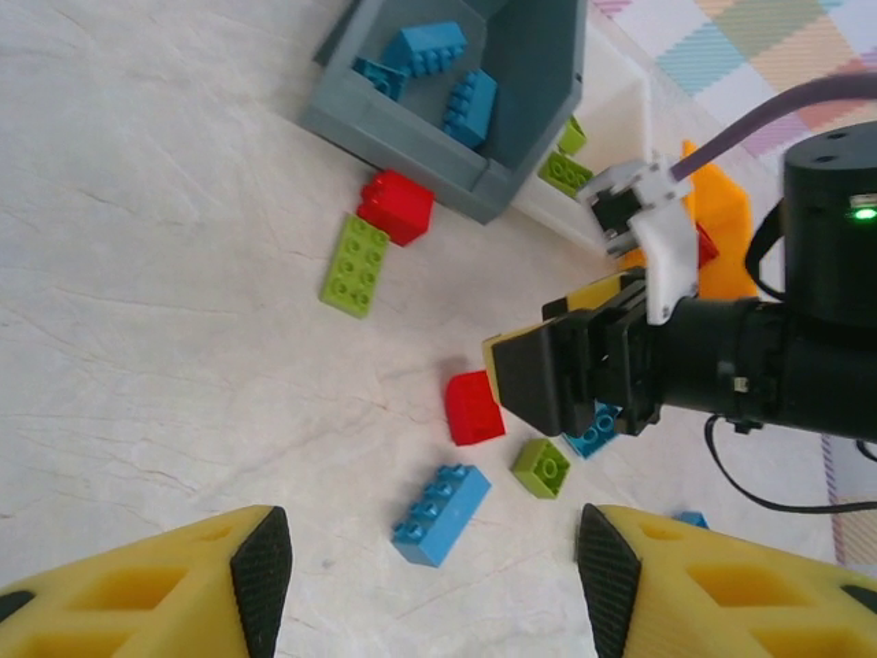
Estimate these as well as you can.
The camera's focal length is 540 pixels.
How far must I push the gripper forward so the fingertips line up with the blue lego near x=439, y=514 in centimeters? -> 17.1 cm
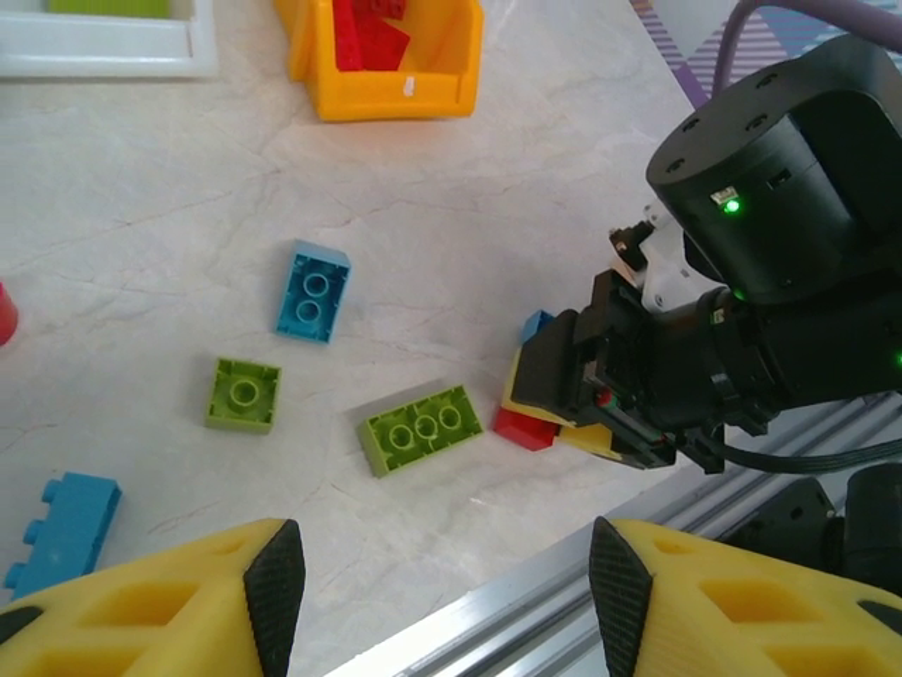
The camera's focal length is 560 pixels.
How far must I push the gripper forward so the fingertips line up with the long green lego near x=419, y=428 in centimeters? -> 19.3 cm
